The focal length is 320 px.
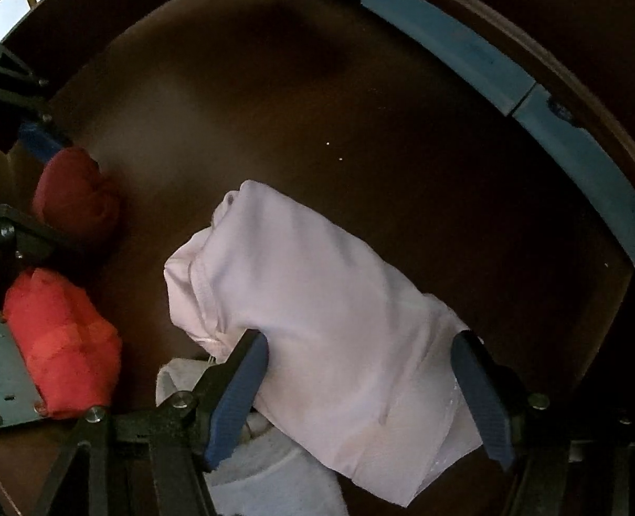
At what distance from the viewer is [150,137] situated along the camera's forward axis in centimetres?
16.5

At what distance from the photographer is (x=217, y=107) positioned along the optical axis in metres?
0.166

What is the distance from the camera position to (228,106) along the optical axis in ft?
0.543

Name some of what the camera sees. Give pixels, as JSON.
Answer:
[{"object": "grey-white garment", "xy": [275, 492]}, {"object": "pale pink underwear", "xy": [322, 298]}]

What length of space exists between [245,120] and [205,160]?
3.1 centimetres

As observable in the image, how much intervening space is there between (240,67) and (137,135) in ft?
0.247

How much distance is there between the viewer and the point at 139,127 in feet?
0.549

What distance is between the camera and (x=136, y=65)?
18.0 cm

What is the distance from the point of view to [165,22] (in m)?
0.188

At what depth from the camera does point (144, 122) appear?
16.8 centimetres

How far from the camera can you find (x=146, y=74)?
177mm

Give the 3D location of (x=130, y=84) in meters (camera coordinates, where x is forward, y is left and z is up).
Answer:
(0.176, 0.135, 0.118)

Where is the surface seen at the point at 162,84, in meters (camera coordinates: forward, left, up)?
(0.173, 0.105, 0.111)
